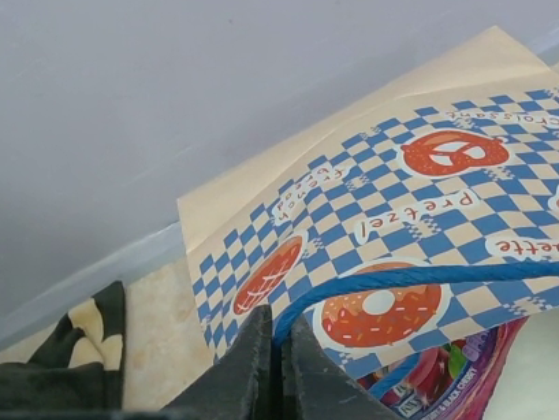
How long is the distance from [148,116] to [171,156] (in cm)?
5.0

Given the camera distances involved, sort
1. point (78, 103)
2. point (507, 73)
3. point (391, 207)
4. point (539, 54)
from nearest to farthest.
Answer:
point (391, 207), point (507, 73), point (78, 103), point (539, 54)

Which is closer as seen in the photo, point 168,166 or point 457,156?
point 457,156

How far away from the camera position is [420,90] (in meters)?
0.347

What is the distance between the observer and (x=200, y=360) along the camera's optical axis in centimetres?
49.6

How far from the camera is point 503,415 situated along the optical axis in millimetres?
392

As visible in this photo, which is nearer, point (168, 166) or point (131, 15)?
point (131, 15)

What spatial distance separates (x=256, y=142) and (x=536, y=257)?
14.48 inches

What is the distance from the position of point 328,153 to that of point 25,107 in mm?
267

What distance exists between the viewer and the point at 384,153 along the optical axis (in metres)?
0.299

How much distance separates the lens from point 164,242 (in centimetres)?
57.7

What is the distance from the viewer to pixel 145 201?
1.796 ft

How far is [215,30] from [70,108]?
13.8 centimetres

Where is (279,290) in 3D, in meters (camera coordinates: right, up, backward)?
(0.000, -0.038, -0.251)

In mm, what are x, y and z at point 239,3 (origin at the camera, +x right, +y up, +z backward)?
(-32, 164, -440)

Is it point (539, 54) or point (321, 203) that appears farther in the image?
point (539, 54)

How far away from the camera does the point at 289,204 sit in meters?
0.313

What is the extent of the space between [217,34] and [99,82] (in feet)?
0.346

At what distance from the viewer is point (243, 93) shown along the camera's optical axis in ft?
1.634

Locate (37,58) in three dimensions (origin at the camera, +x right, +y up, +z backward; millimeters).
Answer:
(-185, 116, -416)

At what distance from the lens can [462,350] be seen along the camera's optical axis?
33.2cm

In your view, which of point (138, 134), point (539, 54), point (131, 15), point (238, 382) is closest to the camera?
point (238, 382)
